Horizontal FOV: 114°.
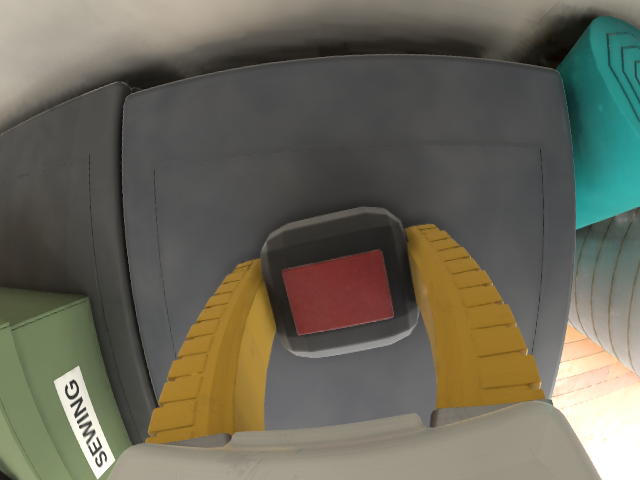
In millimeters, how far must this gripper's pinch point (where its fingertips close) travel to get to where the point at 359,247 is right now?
37

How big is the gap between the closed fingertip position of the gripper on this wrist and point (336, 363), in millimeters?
64

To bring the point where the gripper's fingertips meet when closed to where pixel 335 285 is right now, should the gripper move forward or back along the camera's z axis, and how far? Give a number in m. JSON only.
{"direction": "back", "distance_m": 0.034}

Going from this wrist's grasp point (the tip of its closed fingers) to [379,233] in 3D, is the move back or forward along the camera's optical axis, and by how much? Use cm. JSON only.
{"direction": "back", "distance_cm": 3.4}

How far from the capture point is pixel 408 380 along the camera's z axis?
185 millimetres

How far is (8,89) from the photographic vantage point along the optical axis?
0.642ft

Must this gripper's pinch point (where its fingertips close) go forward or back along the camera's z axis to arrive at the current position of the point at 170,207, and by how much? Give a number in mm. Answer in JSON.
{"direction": "forward", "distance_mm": 20}

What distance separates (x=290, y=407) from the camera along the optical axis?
0.639ft

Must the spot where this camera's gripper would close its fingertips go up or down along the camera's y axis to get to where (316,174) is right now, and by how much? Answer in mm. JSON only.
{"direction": "up", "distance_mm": 52}

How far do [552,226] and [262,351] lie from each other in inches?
7.17

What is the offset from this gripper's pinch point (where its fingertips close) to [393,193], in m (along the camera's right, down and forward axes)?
(0.030, -0.041, 0.006)

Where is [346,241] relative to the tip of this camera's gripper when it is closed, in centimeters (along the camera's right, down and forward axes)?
(0.1, -1.5, -3.3)

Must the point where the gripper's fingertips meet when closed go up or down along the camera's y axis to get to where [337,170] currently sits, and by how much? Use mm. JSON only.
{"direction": "up", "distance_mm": 54}

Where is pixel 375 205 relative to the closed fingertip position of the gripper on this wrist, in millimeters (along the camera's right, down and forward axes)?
(20, -34, 8)

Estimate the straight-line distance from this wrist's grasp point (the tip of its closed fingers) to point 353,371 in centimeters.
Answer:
7.0

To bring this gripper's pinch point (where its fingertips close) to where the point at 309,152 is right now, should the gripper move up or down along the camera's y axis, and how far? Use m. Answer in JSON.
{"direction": "up", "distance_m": 0.064}

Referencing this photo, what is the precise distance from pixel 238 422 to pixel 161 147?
17.5 centimetres

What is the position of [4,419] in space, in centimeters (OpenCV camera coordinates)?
(-19.3, 11.0, 10.5)

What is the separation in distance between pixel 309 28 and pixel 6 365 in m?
0.332

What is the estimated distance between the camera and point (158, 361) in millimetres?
201
